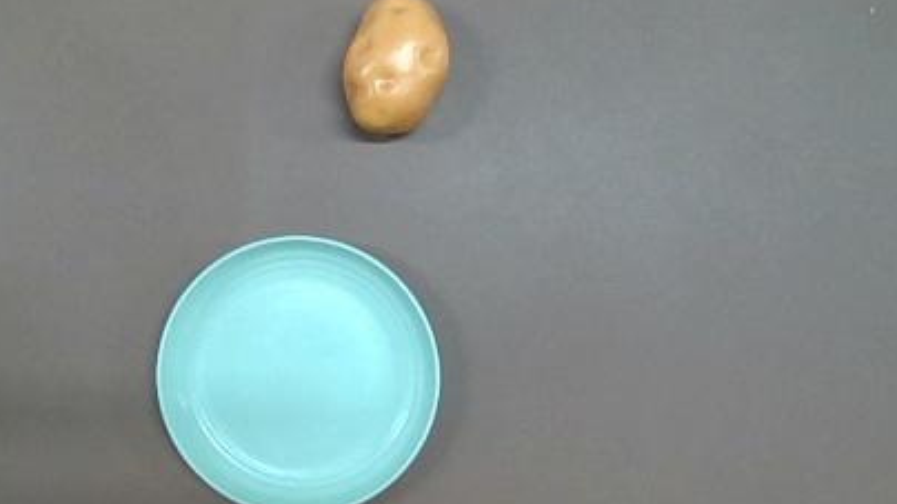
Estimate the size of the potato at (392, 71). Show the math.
Real size: about 9.0 cm
Edge pixels: (364, 129), (428, 2)
Apparent size = sqrt((428 - 364)^2 + (129 - 2)^2) = 142 px
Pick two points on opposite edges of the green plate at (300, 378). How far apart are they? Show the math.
Real size: about 19.9 cm
Edge pixels: (156, 377), (440, 377)
Apparent size = 440 - 156 = 284 px
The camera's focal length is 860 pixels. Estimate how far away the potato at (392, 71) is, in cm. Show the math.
Depth = focal length * real size / apparent size = 860 * 9.0 / 142 = 54.5 cm
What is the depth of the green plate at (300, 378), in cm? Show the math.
Depth = focal length * real size / apparent size = 860 * 19.9 / 284 = 60.3 cm
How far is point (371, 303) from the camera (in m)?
0.605
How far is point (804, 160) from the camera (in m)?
0.605
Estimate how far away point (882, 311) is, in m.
0.618
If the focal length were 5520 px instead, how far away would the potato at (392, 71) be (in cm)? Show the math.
Depth = focal length * real size / apparent size = 5520 * 9.0 / 142 = 349.9 cm
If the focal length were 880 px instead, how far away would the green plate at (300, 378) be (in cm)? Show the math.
Depth = focal length * real size / apparent size = 880 * 19.9 / 284 = 61.7 cm
